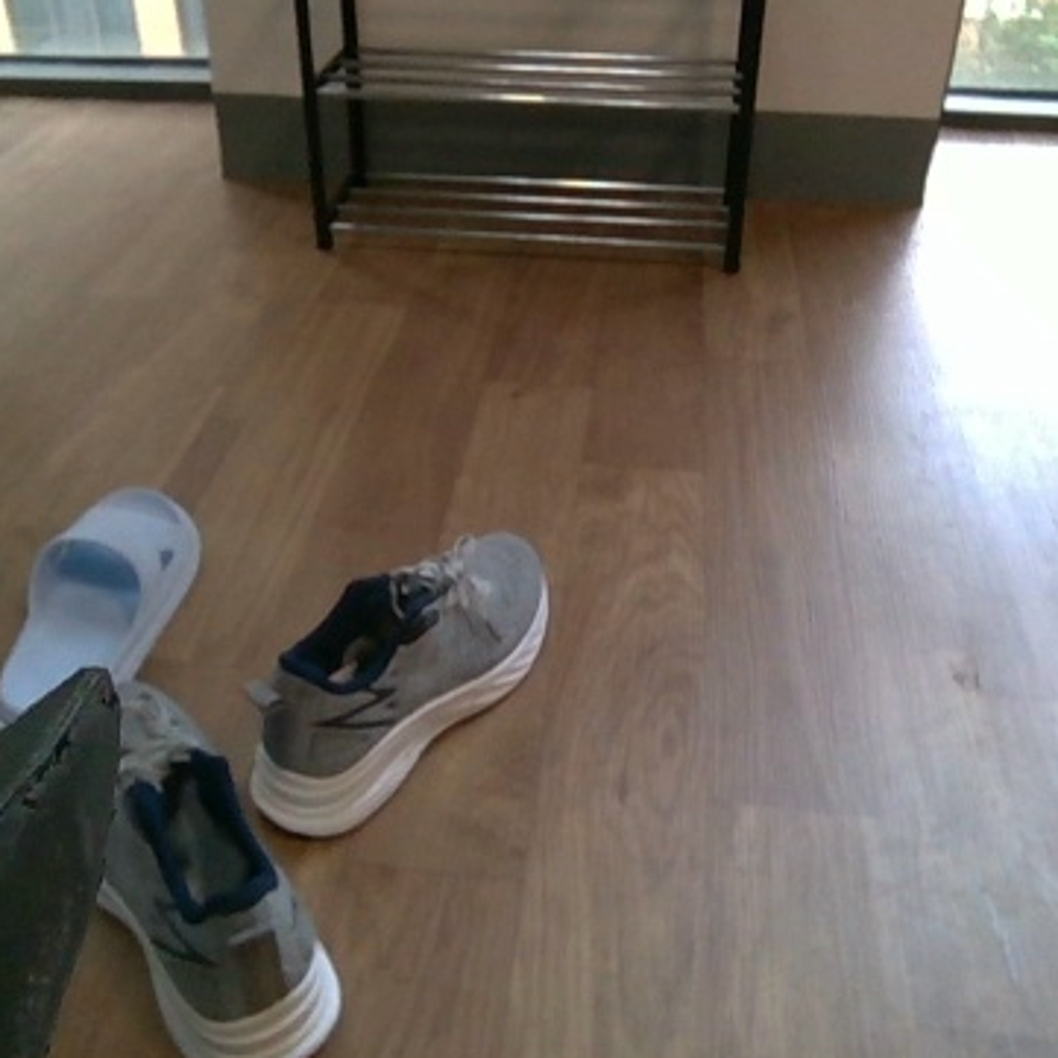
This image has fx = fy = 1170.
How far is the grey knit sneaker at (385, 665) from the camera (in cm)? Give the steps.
Physical size ≈ 10.0 cm
Opposite edges: (335, 609), (440, 727)
Apparent size = √((440 - 335)² + (727 - 609)²) = 158 px
Distance from the camera = focal length · physical size / apparent size = 1170 · 10.0 / 158 = 74.1 cm
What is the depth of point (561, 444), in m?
1.063
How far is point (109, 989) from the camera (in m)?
0.608
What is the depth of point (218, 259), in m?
1.408
